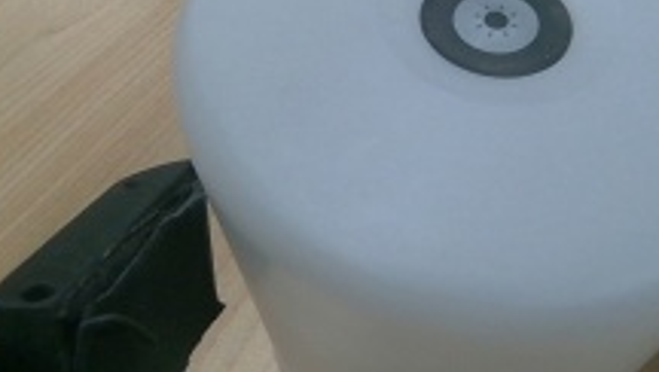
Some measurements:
| the surface at [315, 16] depth from viewpoint (metres) | 0.073 |
| farther one between the surface at [86, 13] and the surface at [443, 59] | surface at [86, 13] |
| depth to the surface at [327, 175] (metres) | 0.065 |
